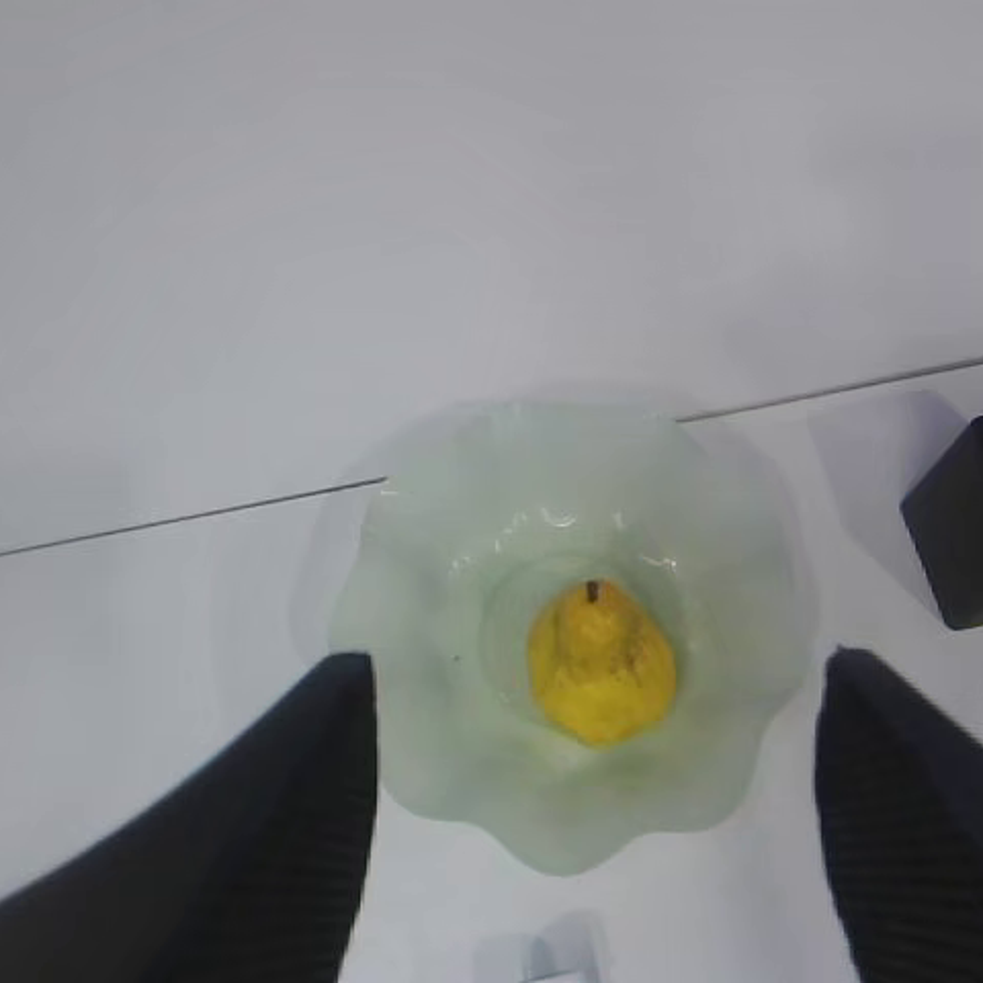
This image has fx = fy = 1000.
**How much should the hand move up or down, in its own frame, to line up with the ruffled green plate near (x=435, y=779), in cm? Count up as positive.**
-21.9

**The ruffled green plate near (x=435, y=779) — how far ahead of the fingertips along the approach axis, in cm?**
26.4

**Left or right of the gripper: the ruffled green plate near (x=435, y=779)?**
left

